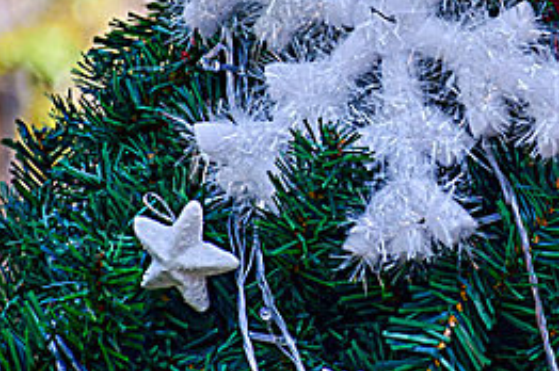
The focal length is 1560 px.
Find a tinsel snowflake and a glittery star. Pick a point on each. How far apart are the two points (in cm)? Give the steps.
Tinsel snowflake: at (397, 22), depth ≈ 95.1 cm
Glittery star: at (182, 256), depth ≈ 91.3 cm
Gap across the image ≈ 18.7 cm
Depth gap = 95.1 − 91.3 = 3.8 cm
Distance = √(gap across the image² + depth gap²) = √(18.7² + 3.8²) = 19.1 cm
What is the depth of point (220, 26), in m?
0.989
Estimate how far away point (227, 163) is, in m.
0.946
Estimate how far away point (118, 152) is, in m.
1.027
